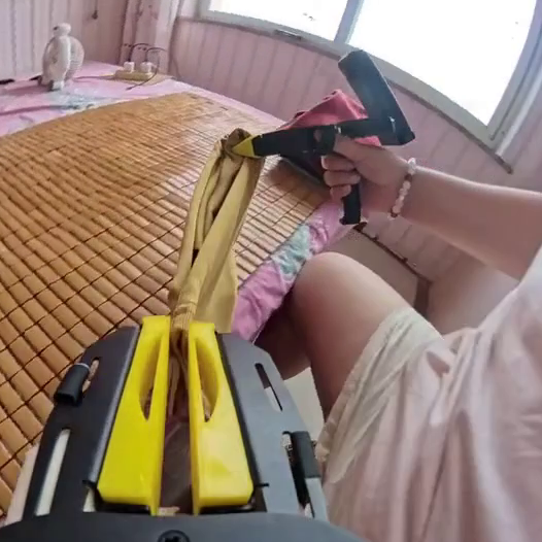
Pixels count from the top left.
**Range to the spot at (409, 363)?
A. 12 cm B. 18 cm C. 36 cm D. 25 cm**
C

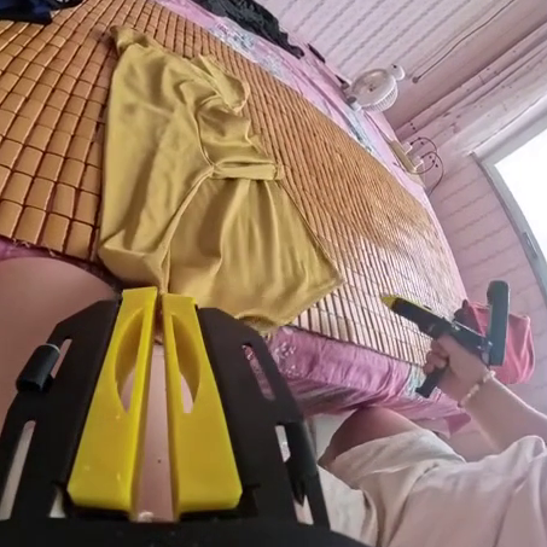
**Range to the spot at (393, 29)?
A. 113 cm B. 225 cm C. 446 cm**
B

